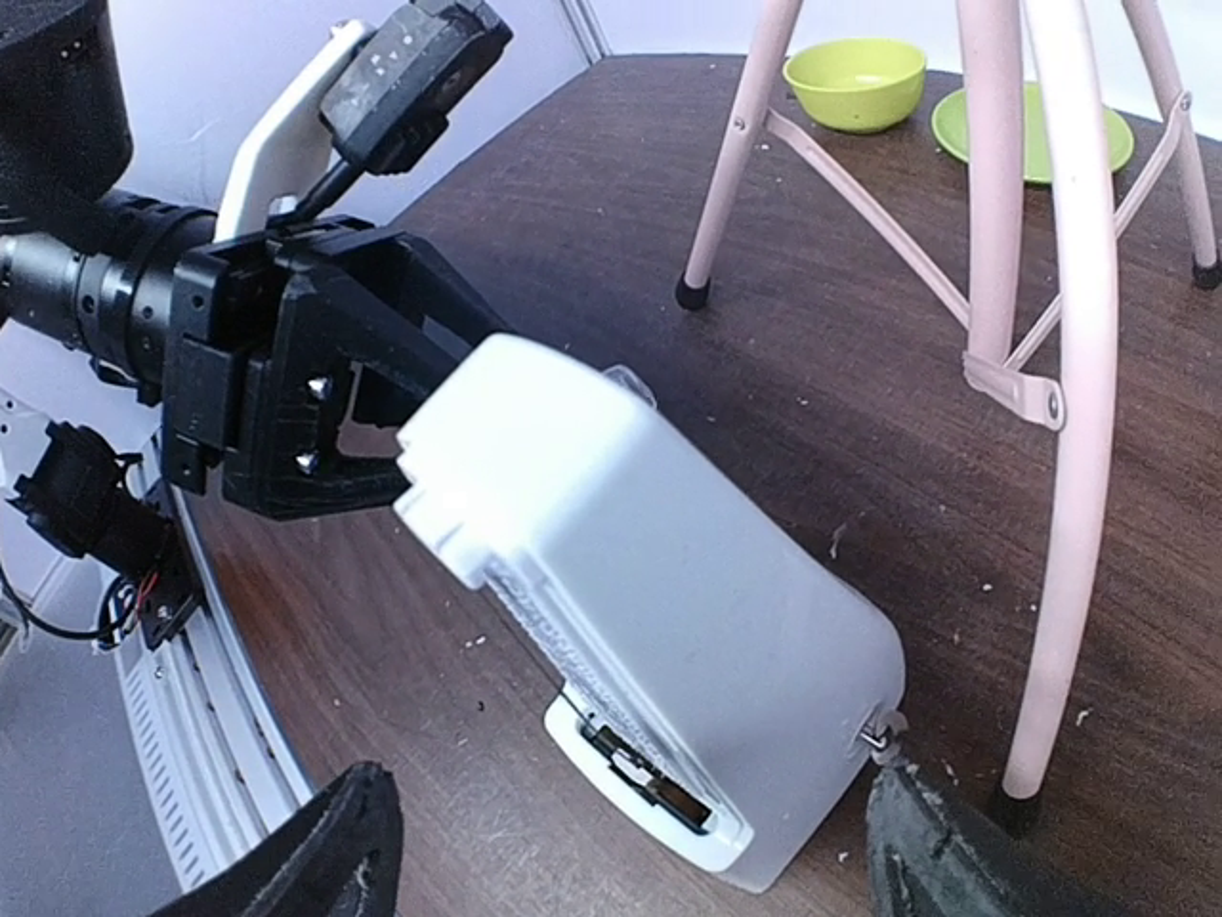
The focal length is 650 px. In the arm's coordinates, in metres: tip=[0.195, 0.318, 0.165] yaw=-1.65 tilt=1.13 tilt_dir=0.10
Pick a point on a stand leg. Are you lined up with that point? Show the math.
Stand leg: at (749, 96)
Going straight down, the gripper lands at: (743, 836)
Gap right in the image ≈ 0.053 m
Gap up in the image ≈ 0.229 m
Image right, in the arm's axes = (cos(yaw), sin(yaw)) = (cos(-1.65), sin(-1.65)) = (-0.079, -0.997)
Image up, in the arm's axes = (-sin(yaw), cos(yaw)) = (0.997, -0.079)
Move = gap right × image right + gap up × image up = 0.053 × (-0.079, -0.997) + 0.229 × (0.997, -0.079) = (0.224, -0.071) m
Goal = tip + move = (0.195, 0.318) + (0.224, -0.071) = (0.419, 0.247) m
Distance to move = √(0.224² + (-0.071)²) = 0.235 m
Lined up (within 0.02 m)? 0.235 ≥ 0.02, so no
